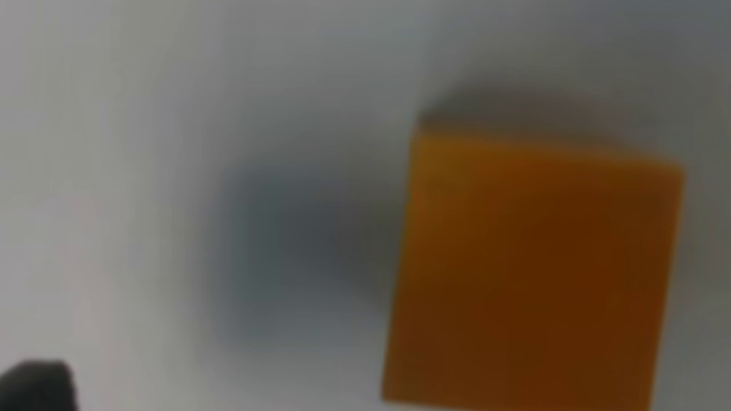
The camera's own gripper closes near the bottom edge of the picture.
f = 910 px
sideways and up-down gripper shift to the orange block:
1.3 cm right, then 0.8 cm up
remaining stroke from the jaw tips to the orange block:
2.2 cm
